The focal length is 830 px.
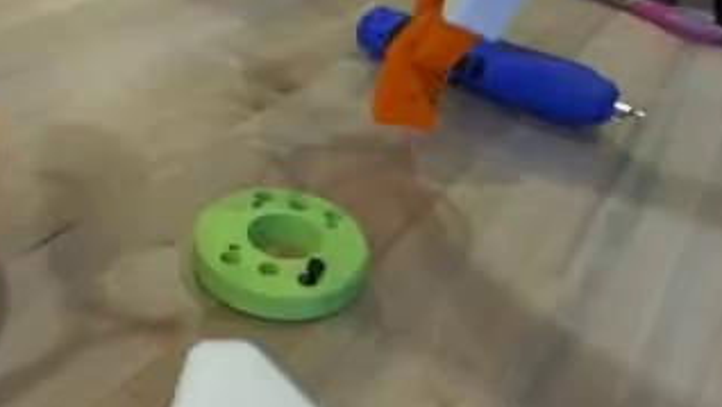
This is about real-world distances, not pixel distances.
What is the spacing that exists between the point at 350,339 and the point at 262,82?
0.26 meters

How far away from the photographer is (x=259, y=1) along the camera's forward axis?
2.339 ft

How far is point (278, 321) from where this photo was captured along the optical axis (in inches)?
15.64

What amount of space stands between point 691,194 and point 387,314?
286 mm

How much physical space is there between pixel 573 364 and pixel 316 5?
431mm

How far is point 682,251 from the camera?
0.52 meters

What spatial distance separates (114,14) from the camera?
638 millimetres

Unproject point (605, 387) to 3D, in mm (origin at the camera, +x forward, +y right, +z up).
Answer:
(402, 122, -92)

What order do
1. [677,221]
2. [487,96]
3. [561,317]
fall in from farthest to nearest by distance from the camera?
[487,96], [677,221], [561,317]

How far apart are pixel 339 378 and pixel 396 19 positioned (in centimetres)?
35.5

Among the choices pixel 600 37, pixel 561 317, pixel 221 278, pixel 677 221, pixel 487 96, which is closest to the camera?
pixel 221 278

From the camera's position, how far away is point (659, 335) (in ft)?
1.46

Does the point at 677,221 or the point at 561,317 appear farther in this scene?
the point at 677,221

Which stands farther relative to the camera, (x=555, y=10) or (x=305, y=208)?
(x=555, y=10)

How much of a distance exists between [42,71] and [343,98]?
0.20 meters

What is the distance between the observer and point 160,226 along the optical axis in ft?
1.45

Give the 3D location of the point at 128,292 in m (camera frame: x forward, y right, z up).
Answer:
(0.396, -0.110, -0.042)

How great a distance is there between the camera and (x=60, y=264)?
0.40 m

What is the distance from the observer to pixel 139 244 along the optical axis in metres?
0.43

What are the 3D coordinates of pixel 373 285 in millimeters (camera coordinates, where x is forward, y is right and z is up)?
(435, 7, -43)

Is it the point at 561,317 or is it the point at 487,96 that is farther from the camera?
the point at 487,96

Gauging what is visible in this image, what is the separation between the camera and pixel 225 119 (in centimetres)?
54.4

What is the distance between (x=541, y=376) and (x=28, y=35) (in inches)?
16.38
